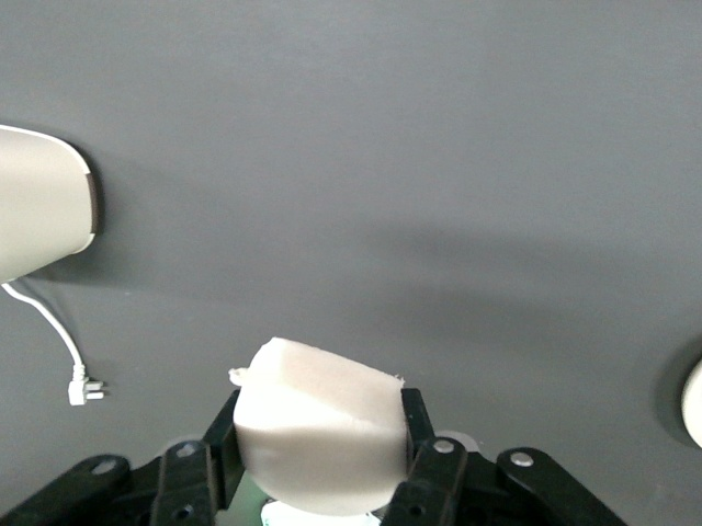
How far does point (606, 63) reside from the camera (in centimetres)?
40.4

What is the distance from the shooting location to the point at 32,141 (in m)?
0.429

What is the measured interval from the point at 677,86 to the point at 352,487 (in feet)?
1.583

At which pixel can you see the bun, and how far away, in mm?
(318, 438), 128 mm

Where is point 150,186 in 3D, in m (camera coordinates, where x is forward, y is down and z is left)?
(0.481, -0.092, 0.231)

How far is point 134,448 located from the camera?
0.630 metres

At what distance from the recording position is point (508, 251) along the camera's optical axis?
0.479 metres

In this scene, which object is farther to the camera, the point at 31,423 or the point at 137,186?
the point at 31,423

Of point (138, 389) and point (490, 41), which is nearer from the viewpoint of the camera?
point (490, 41)

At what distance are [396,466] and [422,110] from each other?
37.7cm

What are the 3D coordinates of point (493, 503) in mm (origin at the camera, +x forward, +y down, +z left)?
(104, 58, -34)

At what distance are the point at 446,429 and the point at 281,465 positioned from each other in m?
0.495

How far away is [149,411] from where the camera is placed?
0.601 metres

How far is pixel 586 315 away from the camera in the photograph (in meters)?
0.500

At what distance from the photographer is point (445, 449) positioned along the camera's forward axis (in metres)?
0.113

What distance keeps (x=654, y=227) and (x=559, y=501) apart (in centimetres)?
47.1

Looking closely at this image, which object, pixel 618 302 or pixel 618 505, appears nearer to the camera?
pixel 618 302

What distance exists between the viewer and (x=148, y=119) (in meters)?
0.454
